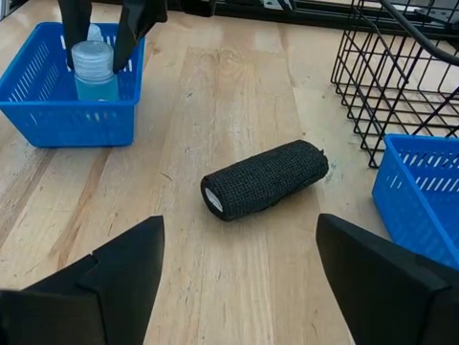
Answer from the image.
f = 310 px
If a finger tracing straight across the picture must touch the bottle at pixel (92, 52) before the black roll, does it start from the right or left? Format: JSON
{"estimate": "left"}
Which way does the bottle at pixel (92, 52) slide in the picture if it's pulled toward the black roll, right or left? Format: JSON
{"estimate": "right"}
With a dark bar growing down from the image's top, would the bottle at pixel (92, 52) stay uncovered longer than the black roll? Format: JSON
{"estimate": "no"}
